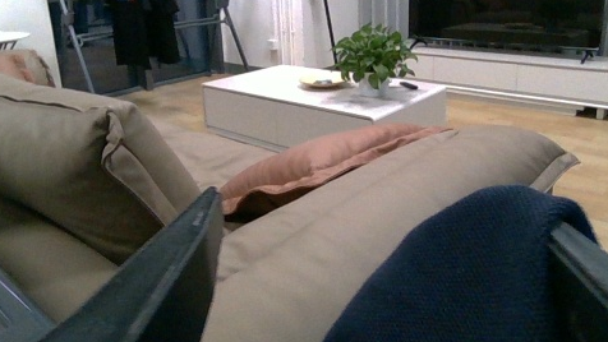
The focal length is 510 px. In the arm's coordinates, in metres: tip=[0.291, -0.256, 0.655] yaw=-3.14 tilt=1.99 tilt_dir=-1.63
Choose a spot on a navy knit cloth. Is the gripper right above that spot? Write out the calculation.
Navy knit cloth: at (465, 309)
Going straight down, the gripper lands at: (368, 278)
Gap right in the image ≈ 0.015 m
Gap up in the image ≈ -0.016 m
Image right, in the arm's axes = (cos(yaw), sin(yaw)) = (cos(-3.14), sin(-3.14)) = (-1.000, -0.002)
Image up, in the arm's axes = (-sin(yaw), cos(yaw)) = (0.002, -1.000)
Move = gap right * image right + gap up * image up = 0.015 * (-1.000, -0.002) + (-0.016) * (0.002, -1.000) = (-0.015, 0.016) m
New position = tip + move = (0.291, -0.256) + (-0.015, 0.016) = (0.276, -0.240) m
Distance to move = sqrt((-0.015)^2 + 0.016^2) = 0.022 m
Lined up (within 0.02 m)? 0.022 >= 0.02, so no
